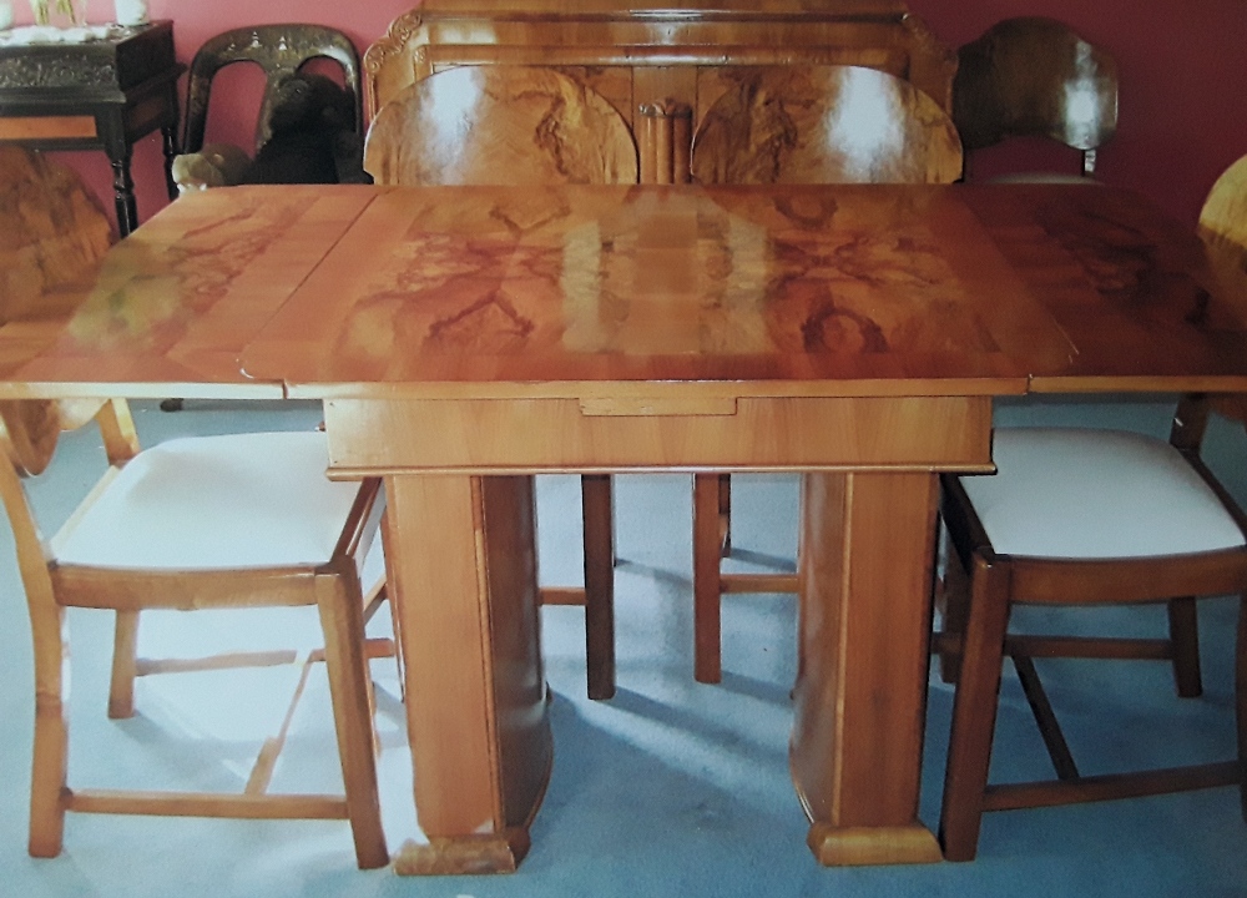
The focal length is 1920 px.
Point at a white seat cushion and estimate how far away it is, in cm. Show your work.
Location: (217, 506)
Opposite edges: (55, 541), (357, 484)
Span in pixels = √((357 - 55)² + (541 - 484)²) = 307 px
Physical span ≈ 45.1 cm
Distance from the camera = focal length · physical span / span in pixels = 1920 · 45.1 / 307 = 282.1 cm
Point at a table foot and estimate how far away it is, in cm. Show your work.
Location: (464, 854)
Opposite edges: (394, 862), (528, 847)
Span in pixels = √((528 - 394)² + (862 - 847)²) = 135 px
Physical span ≈ 19.8 cm
Distance from the camera = focal length · physical span / span in pixels = 1920 · 19.8 / 135 = 281.6 cm
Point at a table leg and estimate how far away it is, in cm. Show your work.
Location: (468, 665)
Opposite edges: (460, 478), (479, 871)
Span in pixels = √((479 - 460)² + (871 - 478)²) = 393 px
Physical span ≈ 56.4 cm
Distance from the camera = focal length · physical span / span in pixels = 1920 · 56.4 / 393 = 275.5 cm
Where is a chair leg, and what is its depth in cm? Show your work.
Location: (974, 711)
Opposite edges: (957, 858), (991, 564)
Span in pixels = √((991 - 957)² + (858 - 564)²) = 296 px
Physical span ≈ 42.7 cm
Distance from the camera = focal length · physical span / span in pixels = 1920 · 42.7 / 296 = 277.0 cm
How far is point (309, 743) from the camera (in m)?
3.169
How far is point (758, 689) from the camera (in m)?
3.321
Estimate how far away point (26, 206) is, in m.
2.847
